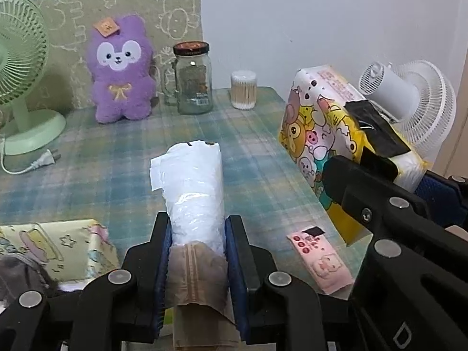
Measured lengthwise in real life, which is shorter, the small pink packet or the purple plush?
the small pink packet
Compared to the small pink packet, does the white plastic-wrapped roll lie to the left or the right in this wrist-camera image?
left
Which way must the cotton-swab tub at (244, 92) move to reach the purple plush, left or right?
left
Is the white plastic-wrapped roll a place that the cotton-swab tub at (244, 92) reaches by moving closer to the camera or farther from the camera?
closer
